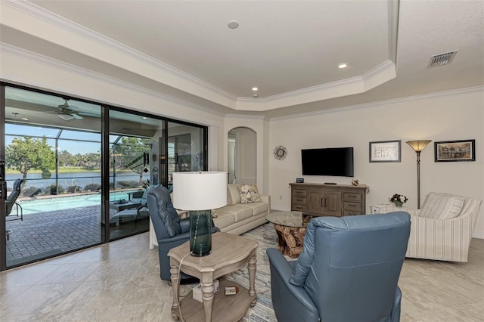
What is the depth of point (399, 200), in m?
3.926
